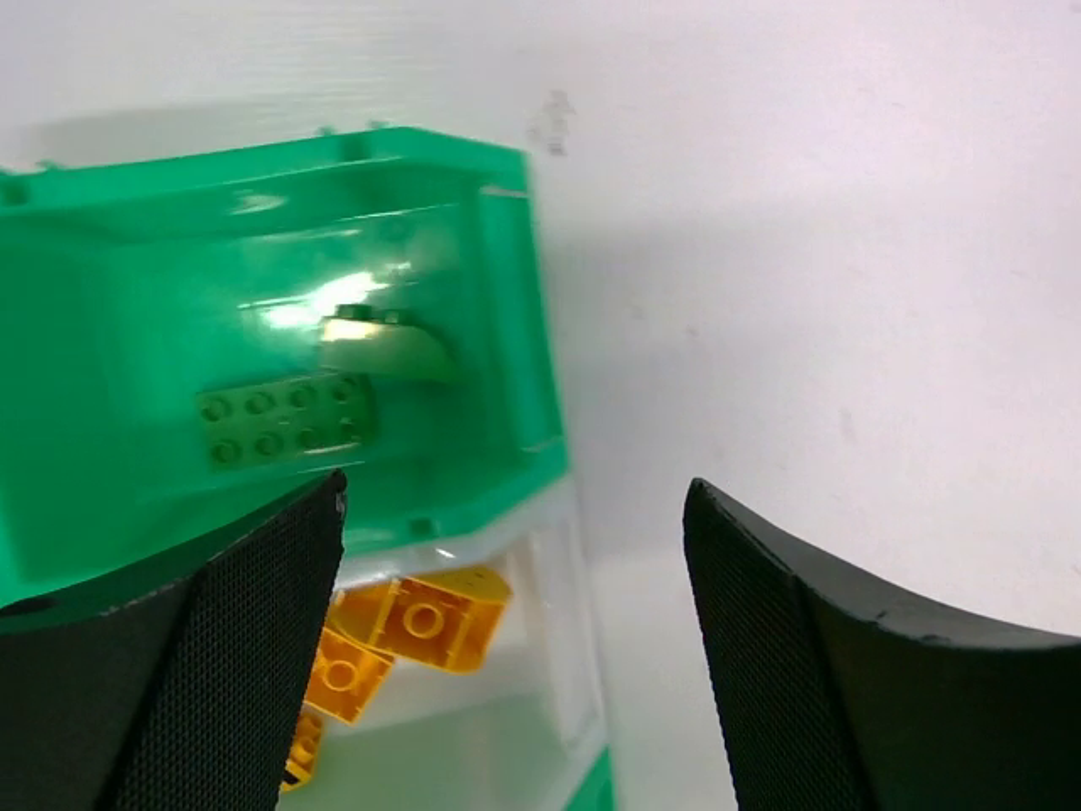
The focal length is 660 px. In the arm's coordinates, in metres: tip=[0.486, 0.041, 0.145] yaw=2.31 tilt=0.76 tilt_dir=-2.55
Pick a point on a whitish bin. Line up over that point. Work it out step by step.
Whitish bin: pixel (566, 676)
Spot straight below the gripper: (486, 419)
Error right in the picture ≈ 0.030 m
Error up in the picture ≈ -0.101 m
Picture right, in the arm's axes = (cos(yaw), sin(yaw)) = (cos(2.31), sin(2.31)) = (-0.674, 0.739)
Picture up, in the arm's axes = (-sin(yaw), cos(yaw)) = (-0.739, -0.674)
Move = error right × picture right + error up × picture up = 0.030 × (-0.674, 0.739) + (-0.101) × (-0.739, -0.674) = (0.054, 0.090) m
Goal = tip + move = (0.486, 0.041) + (0.054, 0.090) = (0.540, 0.131) m
Distance to move = √(0.054² + 0.090²) = 0.105 m
Lined up before moving (within 0.02 m)? 0.105 ≥ 0.02, so no
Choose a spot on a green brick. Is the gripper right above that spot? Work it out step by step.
Green brick: pixel (284, 423)
Spot straight below the gripper: (486, 419)
Error right in the picture ≈ -0.078 m
Error up in the picture ≈ -0.002 m
Picture right, in the arm's axes = (cos(yaw), sin(yaw)) = (cos(2.31), sin(2.31)) = (-0.674, 0.739)
Picture up, in the arm's axes = (-sin(yaw), cos(yaw)) = (-0.739, -0.674)
Move = error right × picture right + error up × picture up = -0.078 × (-0.674, 0.739) + (-0.002) × (-0.739, -0.674) = (0.054, -0.056) m
Goal = tip + move = (0.486, 0.041) + (0.054, -0.056) = (0.540, -0.015) m
Distance to move = √(0.054² + (-0.056)²) = 0.078 m
Lined up (within 0.02 m)? 0.078 ≥ 0.02, so no
